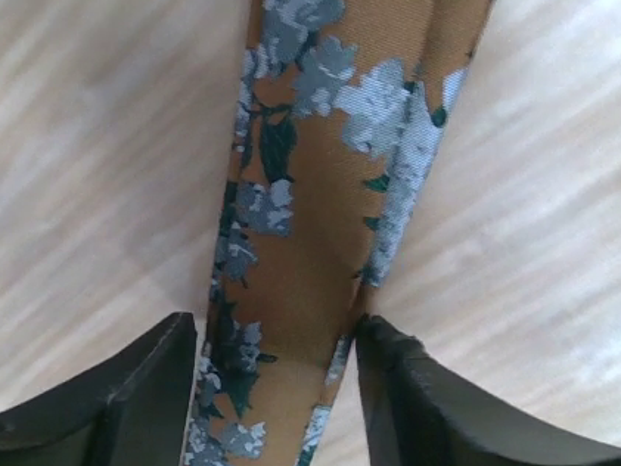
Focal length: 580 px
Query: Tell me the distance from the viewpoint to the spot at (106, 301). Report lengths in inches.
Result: Around 6.1 in
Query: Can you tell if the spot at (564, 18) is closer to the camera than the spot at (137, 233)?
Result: Yes
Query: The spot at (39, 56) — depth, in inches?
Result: Around 5.0 in
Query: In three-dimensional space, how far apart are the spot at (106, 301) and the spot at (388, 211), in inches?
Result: Around 3.2 in
